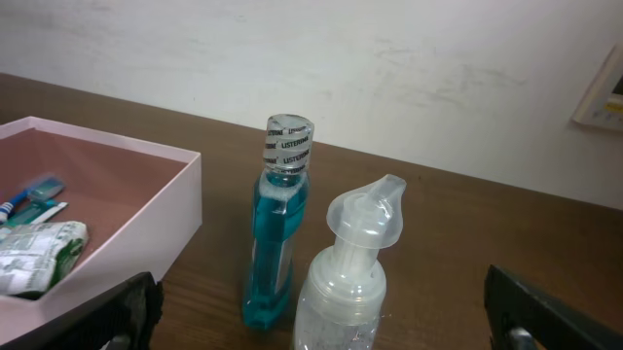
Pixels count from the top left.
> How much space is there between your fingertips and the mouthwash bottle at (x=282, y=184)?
About 12.0 centimetres from the mouthwash bottle at (x=282, y=184).
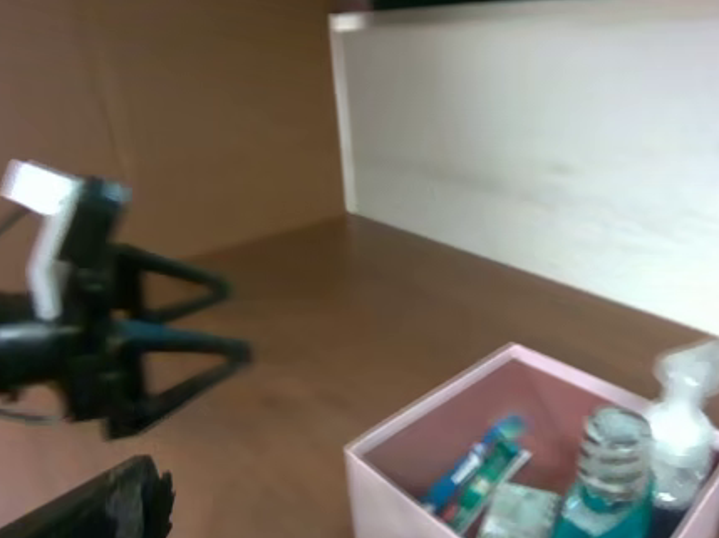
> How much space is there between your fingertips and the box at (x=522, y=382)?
About 40.9 centimetres from the box at (x=522, y=382).
